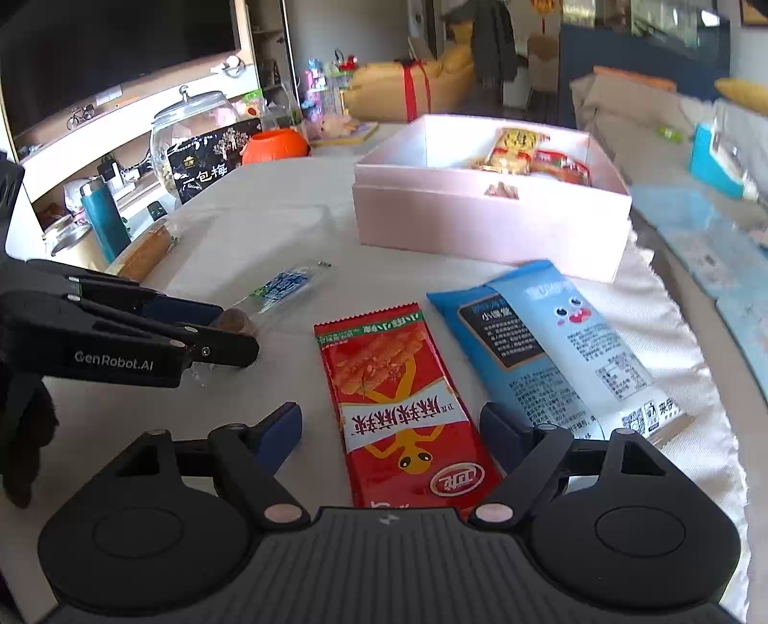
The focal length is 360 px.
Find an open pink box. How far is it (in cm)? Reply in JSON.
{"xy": [490, 216], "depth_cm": 22.4}
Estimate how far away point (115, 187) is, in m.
1.504
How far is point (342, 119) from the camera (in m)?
0.961
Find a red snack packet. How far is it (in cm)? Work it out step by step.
Location: (399, 394)
Opposite edges: (340, 429), (463, 401)
Size in pixels = sqrt((463 - 340)**2 + (429 - 401)**2) = 126 px
Physical size ~ 5.5 cm
Depth = focal length * physical size / size in pixels = 360 * 5.5 / 126 = 15.7 cm
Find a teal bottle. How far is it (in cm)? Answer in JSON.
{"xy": [103, 221], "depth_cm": 48.4}
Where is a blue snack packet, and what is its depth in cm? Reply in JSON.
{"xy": [552, 346], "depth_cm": 16.4}
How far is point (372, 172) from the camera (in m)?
0.233
